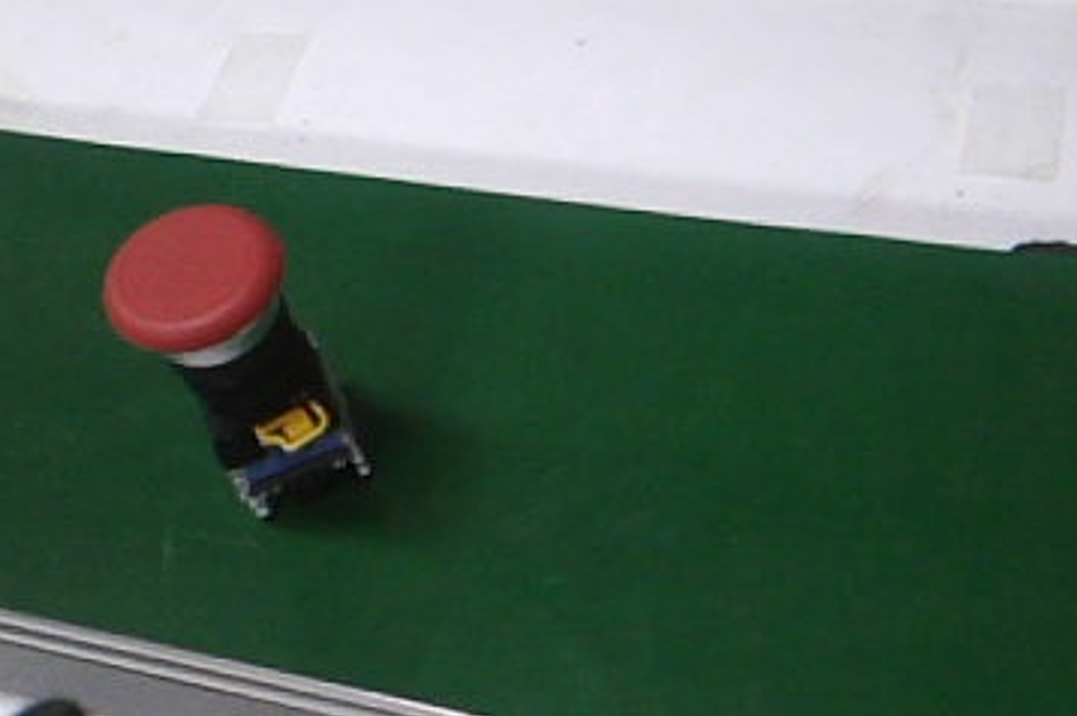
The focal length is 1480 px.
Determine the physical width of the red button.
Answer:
1.4 inches.
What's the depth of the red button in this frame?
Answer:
11.8 inches.
